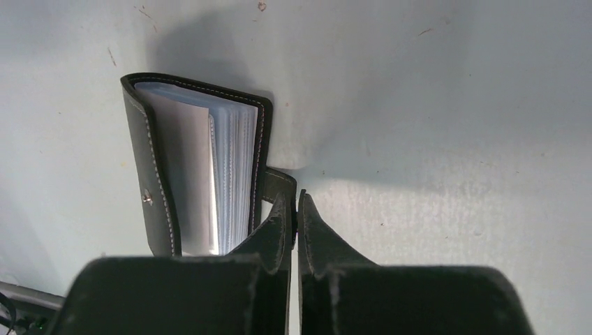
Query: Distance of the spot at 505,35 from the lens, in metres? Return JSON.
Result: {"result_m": 0.11}
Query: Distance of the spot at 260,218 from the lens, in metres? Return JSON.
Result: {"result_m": 0.18}
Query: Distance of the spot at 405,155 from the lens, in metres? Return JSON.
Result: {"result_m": 0.14}
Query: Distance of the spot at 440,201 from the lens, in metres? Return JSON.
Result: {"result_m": 0.15}
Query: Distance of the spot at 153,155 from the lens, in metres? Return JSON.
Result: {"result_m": 0.13}
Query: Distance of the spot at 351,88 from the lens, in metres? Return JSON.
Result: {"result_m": 0.14}
